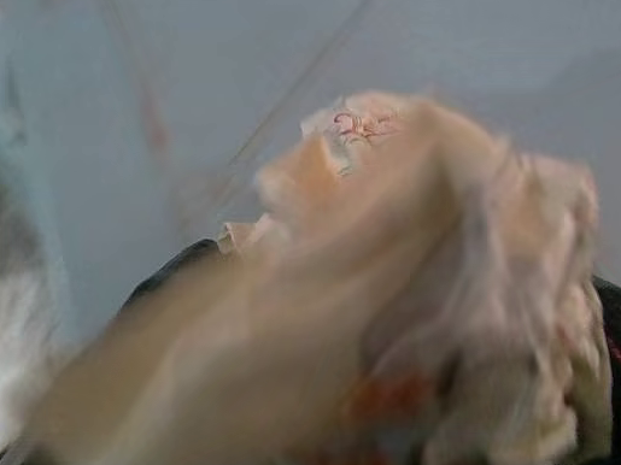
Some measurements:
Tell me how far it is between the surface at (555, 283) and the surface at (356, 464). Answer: 1.4 in.
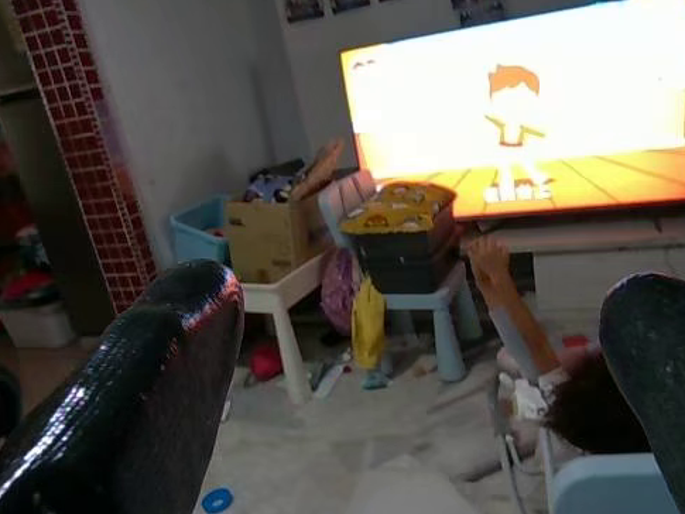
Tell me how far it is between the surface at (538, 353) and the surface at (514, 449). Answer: 14.7 in.
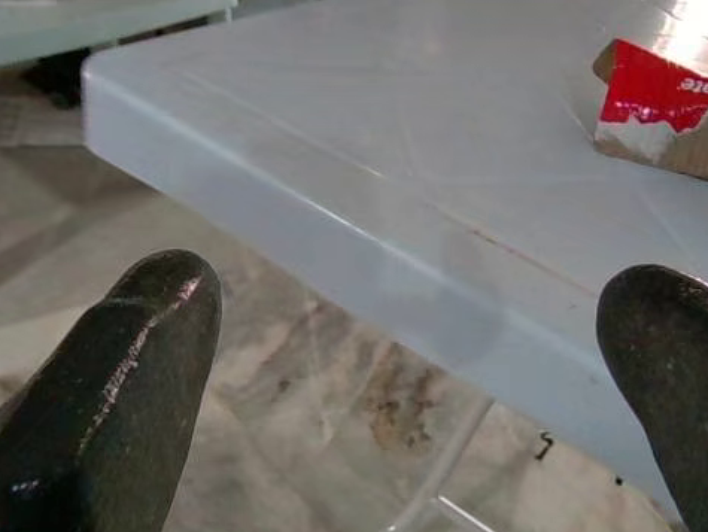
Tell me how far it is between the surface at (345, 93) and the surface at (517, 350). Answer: 6.5 in.
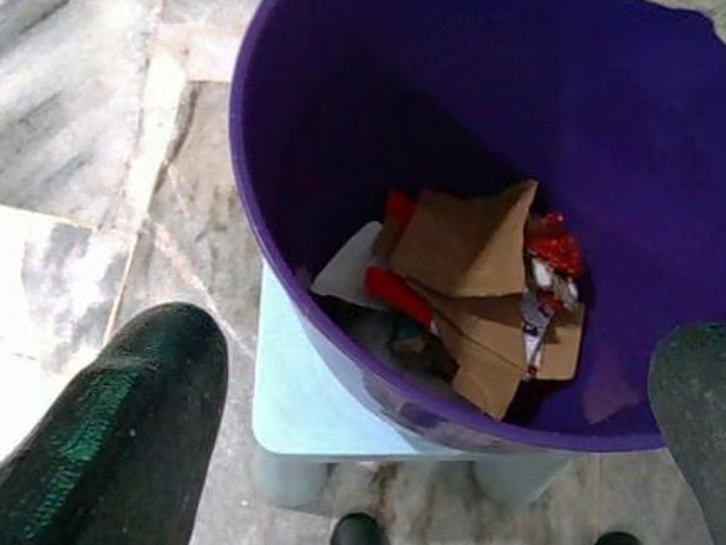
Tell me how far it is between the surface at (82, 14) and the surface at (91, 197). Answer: 11.7 in.
